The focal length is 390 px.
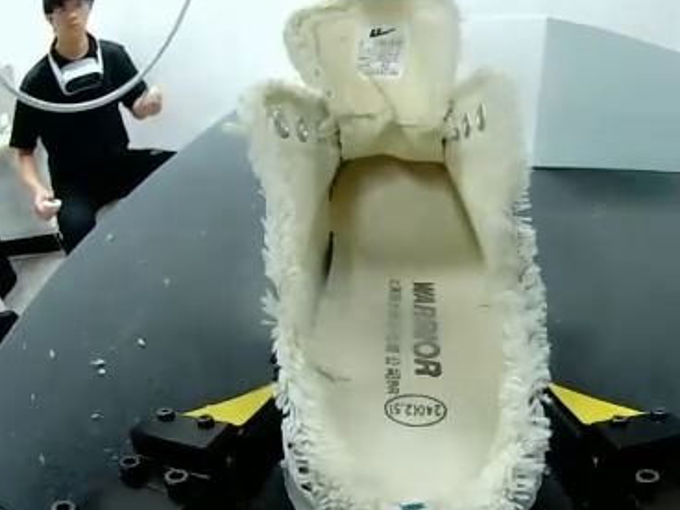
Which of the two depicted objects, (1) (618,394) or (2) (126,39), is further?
(2) (126,39)

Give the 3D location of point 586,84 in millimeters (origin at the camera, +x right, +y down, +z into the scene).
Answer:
(214, -157, 274)

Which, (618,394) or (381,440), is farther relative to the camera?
(618,394)

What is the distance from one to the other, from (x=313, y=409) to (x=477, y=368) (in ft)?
0.171

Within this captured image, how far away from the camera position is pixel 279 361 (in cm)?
9.3

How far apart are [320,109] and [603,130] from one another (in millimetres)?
299

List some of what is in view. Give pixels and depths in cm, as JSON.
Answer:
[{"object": "insole", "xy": [405, 305], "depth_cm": 13.7}]

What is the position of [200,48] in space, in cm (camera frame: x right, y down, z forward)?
(-56.4, -76.4, 127.3)

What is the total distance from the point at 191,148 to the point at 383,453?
45.1cm

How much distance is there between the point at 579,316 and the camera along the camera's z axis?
15.5 centimetres

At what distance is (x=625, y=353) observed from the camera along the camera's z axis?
13.0 cm

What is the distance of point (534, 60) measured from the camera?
0.921ft

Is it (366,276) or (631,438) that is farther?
(366,276)

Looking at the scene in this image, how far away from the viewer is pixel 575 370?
0.130 metres

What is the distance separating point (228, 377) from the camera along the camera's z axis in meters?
0.147

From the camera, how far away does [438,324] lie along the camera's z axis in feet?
0.416

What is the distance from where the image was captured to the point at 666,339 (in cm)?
13.1

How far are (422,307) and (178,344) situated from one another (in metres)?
0.110
